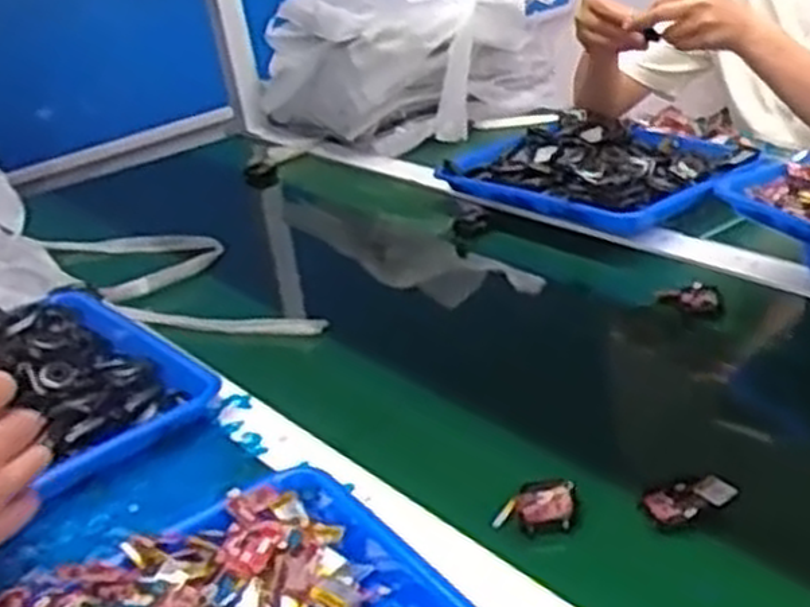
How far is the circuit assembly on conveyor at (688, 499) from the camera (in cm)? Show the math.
Opposite edges: (645, 516), (735, 486)
True size ≈ 6.0 cm
Size in pixels = √((735 − 645)² + (516 − 486)²) = 95 px
Focal length ≈ 1030 px
Distance from the camera = focal length × true size / size in pixels = 1030 × 6.0 / 95 = 65.1 cm
